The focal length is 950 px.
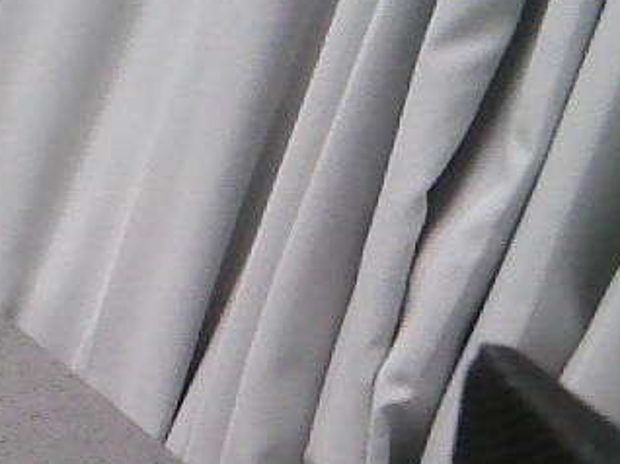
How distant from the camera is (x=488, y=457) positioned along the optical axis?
11.0 cm

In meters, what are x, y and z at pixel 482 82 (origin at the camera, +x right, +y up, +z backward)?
(0.101, 0.088, -0.572)

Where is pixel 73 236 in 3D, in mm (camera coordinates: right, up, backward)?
(-197, -5, -783)

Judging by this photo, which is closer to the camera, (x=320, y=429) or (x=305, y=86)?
(x=320, y=429)

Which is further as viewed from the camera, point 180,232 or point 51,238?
point 51,238

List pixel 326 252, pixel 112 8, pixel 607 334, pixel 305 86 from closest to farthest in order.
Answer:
pixel 607 334 → pixel 326 252 → pixel 305 86 → pixel 112 8

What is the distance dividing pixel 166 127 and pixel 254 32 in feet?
0.33

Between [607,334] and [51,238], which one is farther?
[51,238]

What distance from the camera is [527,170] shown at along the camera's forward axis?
0.54m

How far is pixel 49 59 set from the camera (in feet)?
2.53

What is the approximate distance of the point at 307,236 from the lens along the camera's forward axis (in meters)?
0.62

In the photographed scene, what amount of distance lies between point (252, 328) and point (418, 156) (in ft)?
0.56

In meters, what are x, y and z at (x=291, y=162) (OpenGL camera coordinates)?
(-0.012, 0.046, -0.631)

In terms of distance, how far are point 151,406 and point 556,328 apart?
309mm

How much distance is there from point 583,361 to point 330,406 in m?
0.16

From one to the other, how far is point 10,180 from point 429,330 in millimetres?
412

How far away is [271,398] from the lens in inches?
25.35

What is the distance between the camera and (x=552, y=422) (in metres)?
0.10

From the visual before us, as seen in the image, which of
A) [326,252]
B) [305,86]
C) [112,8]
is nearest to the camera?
[326,252]

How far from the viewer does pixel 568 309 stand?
0.55m

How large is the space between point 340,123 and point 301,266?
0.312ft

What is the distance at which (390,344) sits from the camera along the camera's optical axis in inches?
23.11

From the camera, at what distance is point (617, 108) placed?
52.0 cm
